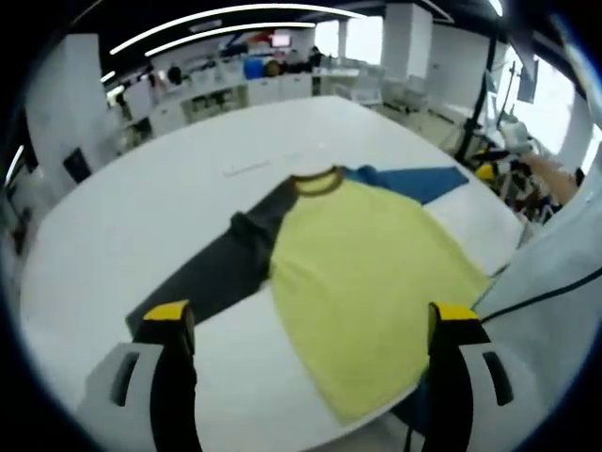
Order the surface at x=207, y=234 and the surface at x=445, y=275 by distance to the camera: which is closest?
The surface at x=445, y=275

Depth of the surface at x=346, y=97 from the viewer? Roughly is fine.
About 1907 mm

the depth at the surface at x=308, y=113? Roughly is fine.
About 798 mm

